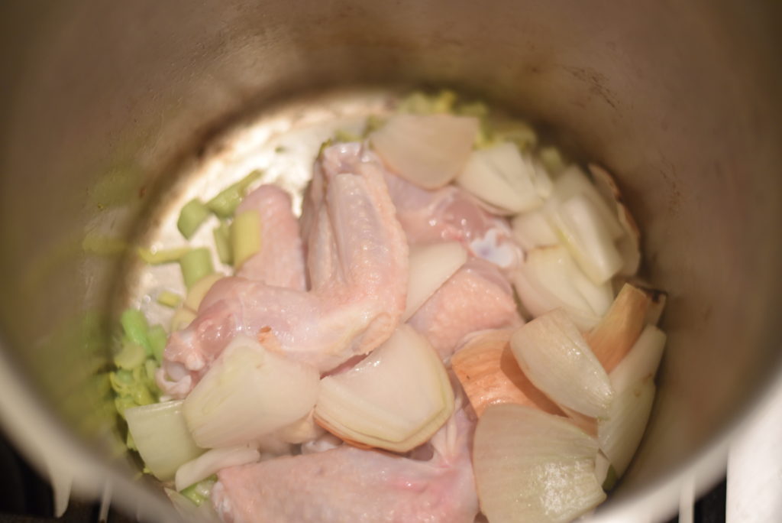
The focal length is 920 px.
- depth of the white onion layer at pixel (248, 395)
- 35.3 cm
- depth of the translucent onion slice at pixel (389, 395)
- 36.3 cm
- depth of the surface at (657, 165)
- 41.7 cm
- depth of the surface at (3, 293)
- 33.4 cm
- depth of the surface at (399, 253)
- 38.0 cm
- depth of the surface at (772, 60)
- 34.6 cm
